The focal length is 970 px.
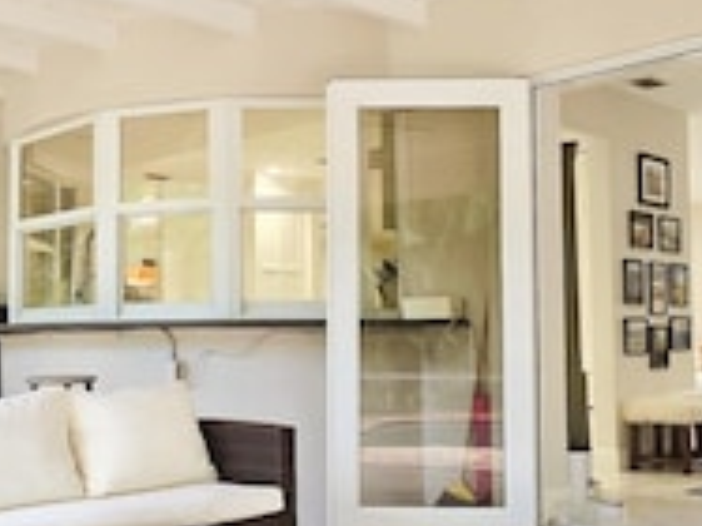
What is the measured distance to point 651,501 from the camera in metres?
5.78

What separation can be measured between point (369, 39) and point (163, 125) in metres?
1.21

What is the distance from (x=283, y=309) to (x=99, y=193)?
1.30 metres

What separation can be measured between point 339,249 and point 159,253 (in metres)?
1.25

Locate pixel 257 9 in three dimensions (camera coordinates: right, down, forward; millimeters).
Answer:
(-524, -1314, 5064)

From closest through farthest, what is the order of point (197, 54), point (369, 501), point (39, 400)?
point (39, 400) → point (369, 501) → point (197, 54)

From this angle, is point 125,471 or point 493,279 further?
point 493,279

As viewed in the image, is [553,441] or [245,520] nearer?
[245,520]

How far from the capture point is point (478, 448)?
450cm

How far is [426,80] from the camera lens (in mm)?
4563

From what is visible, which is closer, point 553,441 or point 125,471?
point 125,471

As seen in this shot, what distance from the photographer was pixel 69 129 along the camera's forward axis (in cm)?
557

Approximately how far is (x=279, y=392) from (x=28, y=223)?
209 cm

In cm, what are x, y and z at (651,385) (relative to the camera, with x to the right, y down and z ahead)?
(211, 90, 728)

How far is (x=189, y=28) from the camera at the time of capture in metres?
5.21

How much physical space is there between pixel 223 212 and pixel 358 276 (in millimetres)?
940

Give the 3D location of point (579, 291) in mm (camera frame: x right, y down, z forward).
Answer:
(1522, 207, 6914)

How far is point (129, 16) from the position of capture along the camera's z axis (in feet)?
16.9

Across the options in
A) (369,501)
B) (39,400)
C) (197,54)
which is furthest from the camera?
(197,54)

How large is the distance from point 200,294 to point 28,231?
1.49m

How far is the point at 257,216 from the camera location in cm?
509

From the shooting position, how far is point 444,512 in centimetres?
435

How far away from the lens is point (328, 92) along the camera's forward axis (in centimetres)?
467
